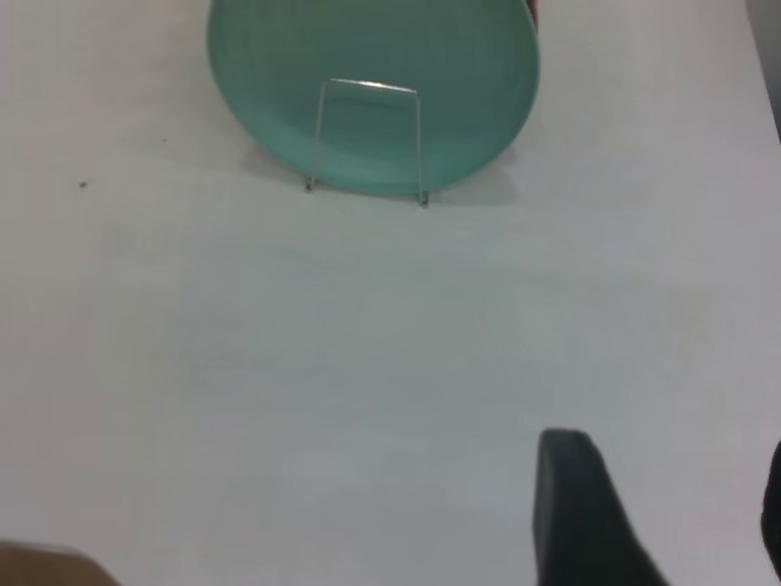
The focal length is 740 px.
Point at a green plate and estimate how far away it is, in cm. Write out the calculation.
Location: (365, 43)
Edge pixels: (226, 103), (533, 103)
Size in the image = 533 - 226 = 307 px
Actual size: about 20.8 cm
Distance from the camera = focal length * actual size / size in the image = 740 * 20.8 / 307 = 50.1 cm
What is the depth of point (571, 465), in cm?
10.9
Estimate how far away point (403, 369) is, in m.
0.466
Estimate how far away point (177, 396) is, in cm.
44.9
